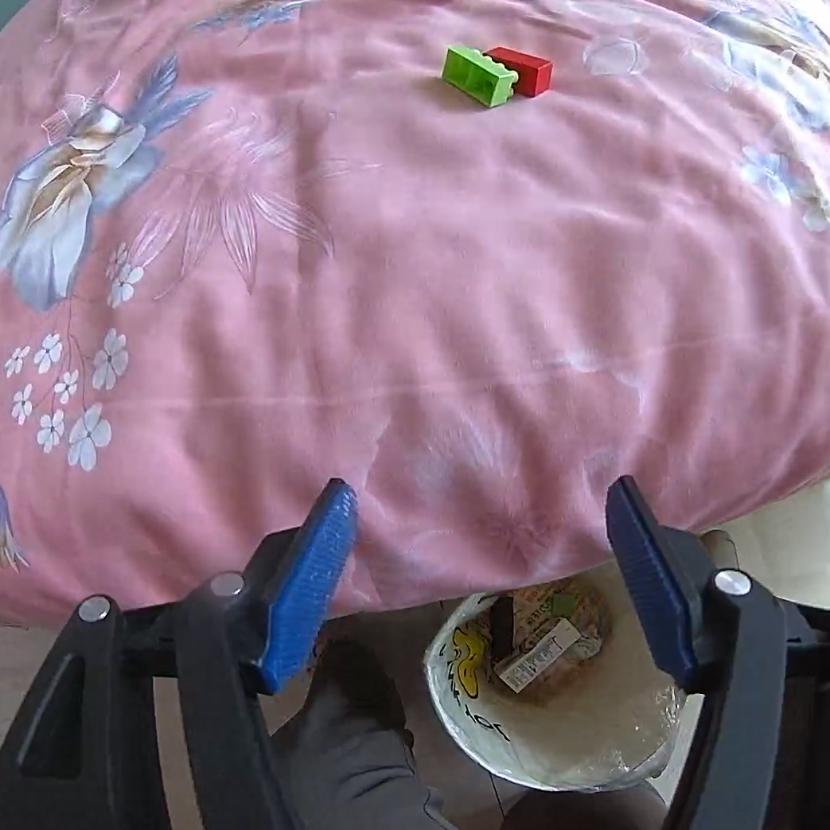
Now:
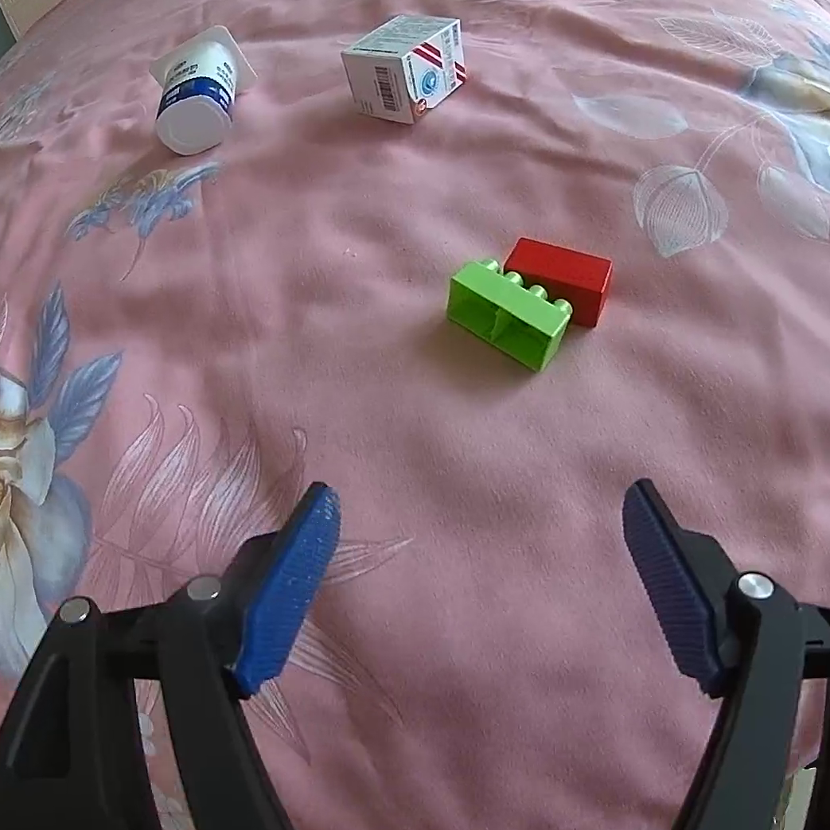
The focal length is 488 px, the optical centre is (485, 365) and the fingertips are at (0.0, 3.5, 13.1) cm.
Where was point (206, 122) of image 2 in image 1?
out of view
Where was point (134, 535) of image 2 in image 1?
[193, 162]
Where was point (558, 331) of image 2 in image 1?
[504, 78]
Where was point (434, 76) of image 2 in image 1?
out of view
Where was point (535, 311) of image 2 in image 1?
[492, 67]
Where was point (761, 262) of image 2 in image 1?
[665, 89]
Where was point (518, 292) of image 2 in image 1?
[486, 61]
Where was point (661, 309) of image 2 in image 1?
[582, 96]
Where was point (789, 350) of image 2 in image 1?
[670, 128]
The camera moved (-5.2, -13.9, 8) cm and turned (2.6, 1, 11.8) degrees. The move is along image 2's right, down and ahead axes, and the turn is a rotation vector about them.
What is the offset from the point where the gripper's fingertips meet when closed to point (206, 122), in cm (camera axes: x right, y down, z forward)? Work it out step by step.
Same point in image 1: out of view, so can't triangulate
Depth ≈ 23.2 cm
Right of the camera ≈ -16.8 cm
Down from the camera ≈ -14.7 cm
Offset = (right, down, depth) - fingertips = (-16.8, -14.7, 23.2) - (0.0, 3.5, 13.1) = (-16.8, -18.2, 10.1) cm
Would closing now pinch that exact spot? no
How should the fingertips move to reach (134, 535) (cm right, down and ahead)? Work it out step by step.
Same point in image 1: (193, 162)
Lens distortion: too large to triangulate
Depth ≈ 15.2 cm
Right of the camera ≈ -14.3 cm
Down from the camera ≈ 6.9 cm
Offset = (right, down, depth) - fingertips = (-14.3, 6.9, 15.2) - (0.0, 3.5, 13.1) = (-14.3, 3.4, 2.1) cm
Would closing now pinch that exact spot? no
